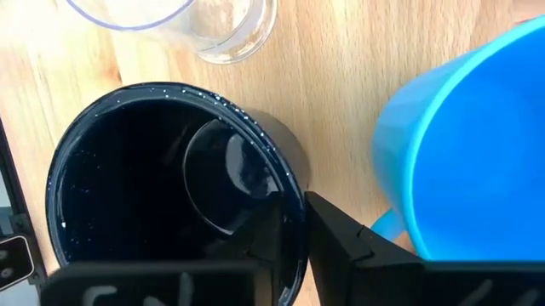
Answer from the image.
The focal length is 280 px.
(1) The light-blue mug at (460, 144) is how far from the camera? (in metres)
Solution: I'd say 0.148 metres.
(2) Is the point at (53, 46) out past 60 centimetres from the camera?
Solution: No.
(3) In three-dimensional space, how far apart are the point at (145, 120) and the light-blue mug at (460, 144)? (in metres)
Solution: 0.161 metres or so.
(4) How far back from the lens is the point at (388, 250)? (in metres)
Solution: It's 0.062 metres away.
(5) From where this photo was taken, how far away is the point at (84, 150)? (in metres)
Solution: Roughly 0.105 metres from the viewpoint.
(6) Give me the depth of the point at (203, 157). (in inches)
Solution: That's 6.3 inches.
